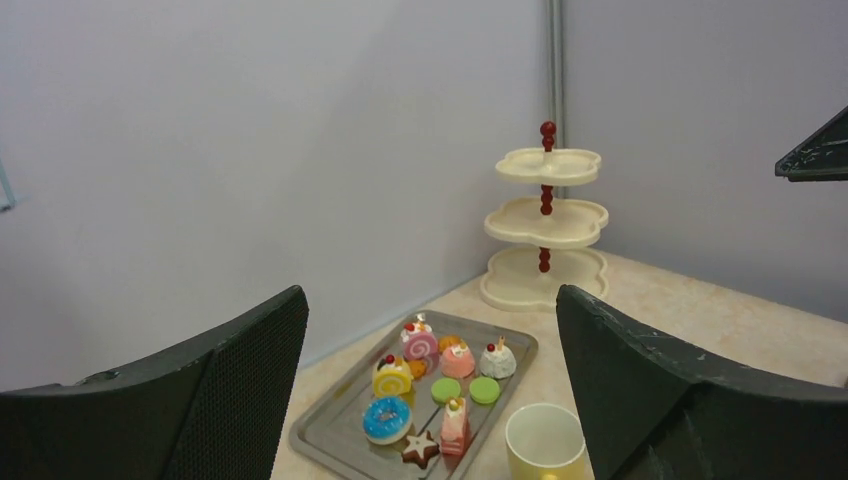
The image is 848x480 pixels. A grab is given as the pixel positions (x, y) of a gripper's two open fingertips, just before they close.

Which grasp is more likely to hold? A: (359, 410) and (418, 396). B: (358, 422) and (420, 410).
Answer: B

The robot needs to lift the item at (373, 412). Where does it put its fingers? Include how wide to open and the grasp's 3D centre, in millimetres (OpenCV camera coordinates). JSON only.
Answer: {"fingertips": [[358, 437], [419, 417]], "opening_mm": 86, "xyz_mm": [-57, 258, 593]}

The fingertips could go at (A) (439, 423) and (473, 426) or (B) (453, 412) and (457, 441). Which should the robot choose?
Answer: A

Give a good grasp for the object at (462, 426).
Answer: [[437, 425], [473, 428]]

